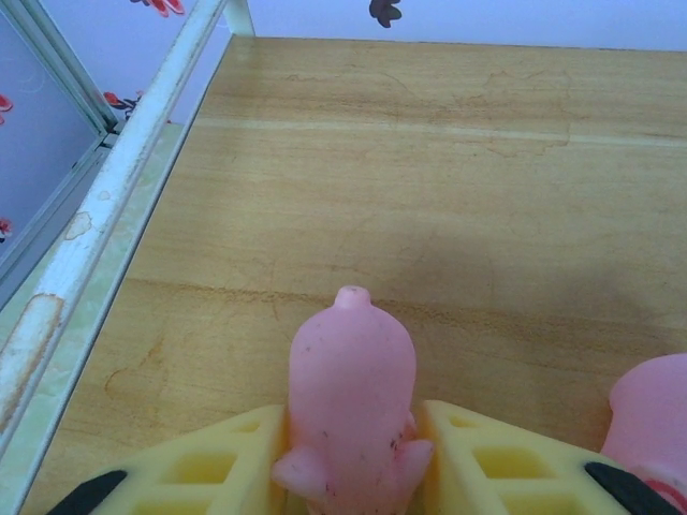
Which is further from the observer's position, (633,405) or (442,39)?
(442,39)

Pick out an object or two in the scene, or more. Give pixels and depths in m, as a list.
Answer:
- shelf (429, 161): 0.145 m
- pig (352, 397): 0.070 m

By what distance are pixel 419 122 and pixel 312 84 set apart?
1.87 inches

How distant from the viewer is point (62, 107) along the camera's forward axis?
0.618 m

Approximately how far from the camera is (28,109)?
574 millimetres

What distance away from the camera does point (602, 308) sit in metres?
0.116

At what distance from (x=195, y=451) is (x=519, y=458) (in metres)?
0.051

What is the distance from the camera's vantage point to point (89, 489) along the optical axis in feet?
0.186

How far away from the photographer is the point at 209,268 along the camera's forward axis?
129 mm

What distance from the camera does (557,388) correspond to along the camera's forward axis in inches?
4.16

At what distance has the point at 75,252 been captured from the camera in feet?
0.342

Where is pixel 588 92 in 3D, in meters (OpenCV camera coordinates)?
(0.093, -0.063, 0.158)

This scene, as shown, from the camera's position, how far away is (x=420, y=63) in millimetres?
172

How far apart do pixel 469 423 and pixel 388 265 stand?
0.193 ft

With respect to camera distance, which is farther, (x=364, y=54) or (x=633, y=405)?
(x=364, y=54)

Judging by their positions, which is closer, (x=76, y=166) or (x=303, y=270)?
(x=303, y=270)

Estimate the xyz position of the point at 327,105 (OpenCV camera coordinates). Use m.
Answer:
(-0.007, -0.059, 0.162)

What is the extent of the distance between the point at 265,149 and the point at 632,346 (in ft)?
0.427
